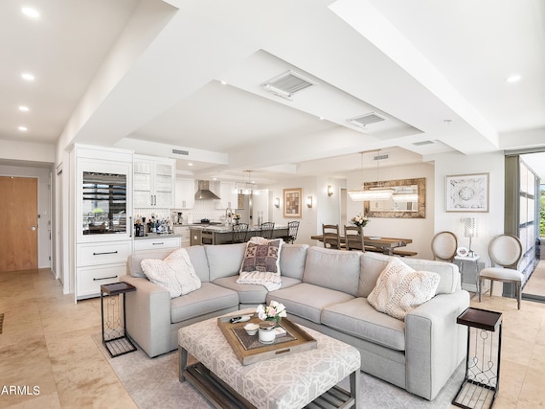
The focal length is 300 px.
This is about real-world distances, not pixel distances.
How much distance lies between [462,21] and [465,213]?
4.12m

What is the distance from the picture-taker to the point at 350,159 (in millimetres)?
7309

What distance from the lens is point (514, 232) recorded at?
4.81 meters

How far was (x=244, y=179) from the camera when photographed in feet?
32.7

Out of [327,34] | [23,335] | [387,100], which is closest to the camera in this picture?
[327,34]

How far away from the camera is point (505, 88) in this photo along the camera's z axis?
3.05m

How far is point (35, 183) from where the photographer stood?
272 inches

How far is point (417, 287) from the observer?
98.1 inches

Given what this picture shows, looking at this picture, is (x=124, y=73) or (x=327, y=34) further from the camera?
(x=124, y=73)

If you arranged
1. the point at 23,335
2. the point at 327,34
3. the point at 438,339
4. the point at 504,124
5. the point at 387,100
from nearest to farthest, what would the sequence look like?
the point at 327,34
the point at 438,339
the point at 387,100
the point at 23,335
the point at 504,124

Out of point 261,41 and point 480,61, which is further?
point 480,61

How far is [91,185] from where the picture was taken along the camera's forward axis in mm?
4650

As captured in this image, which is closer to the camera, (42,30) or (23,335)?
(42,30)

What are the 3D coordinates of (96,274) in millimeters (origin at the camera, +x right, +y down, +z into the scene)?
(-2693, 1070, 4696)

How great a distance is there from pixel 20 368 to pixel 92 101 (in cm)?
253

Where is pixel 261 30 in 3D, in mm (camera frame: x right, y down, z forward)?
(-58, -979, 1711)

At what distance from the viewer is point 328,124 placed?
4.66 m

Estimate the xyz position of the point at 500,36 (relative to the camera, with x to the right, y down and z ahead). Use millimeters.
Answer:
(1649, -1212, 2177)

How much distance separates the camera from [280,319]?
2228mm

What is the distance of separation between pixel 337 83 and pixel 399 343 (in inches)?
80.1

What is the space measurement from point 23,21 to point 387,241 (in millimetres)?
5568

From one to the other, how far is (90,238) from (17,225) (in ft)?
11.4

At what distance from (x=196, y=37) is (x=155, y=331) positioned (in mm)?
2407
